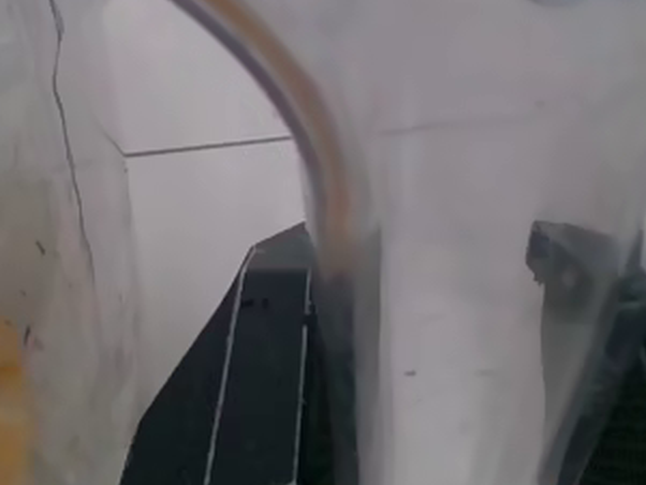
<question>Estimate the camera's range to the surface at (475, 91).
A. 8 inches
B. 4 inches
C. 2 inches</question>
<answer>B</answer>
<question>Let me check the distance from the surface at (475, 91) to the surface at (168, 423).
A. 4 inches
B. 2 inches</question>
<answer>B</answer>
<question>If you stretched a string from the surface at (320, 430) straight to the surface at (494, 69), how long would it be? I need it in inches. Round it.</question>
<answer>2 inches.</answer>
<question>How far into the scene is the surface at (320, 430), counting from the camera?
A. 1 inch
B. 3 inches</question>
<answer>B</answer>
